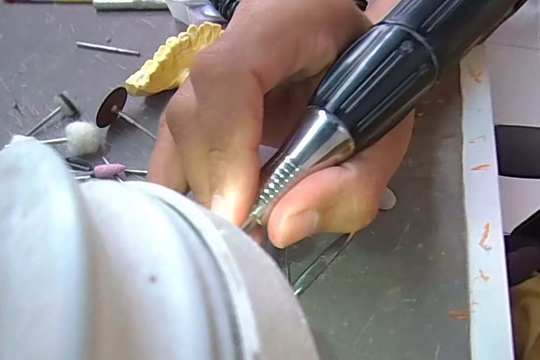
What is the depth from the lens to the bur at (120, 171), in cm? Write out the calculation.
Edge pixels: (92, 172), (146, 170)
Physical size parallel to the image plane ~ 2.9 cm
Size in pixels = sqrt((146 - 92)**2 + (172 - 170)**2) = 54 px
Focal length ~ 370 px
Depth = focal length * physical size / size in pixels = 370 * 2.9 / 54 = 19.9 cm
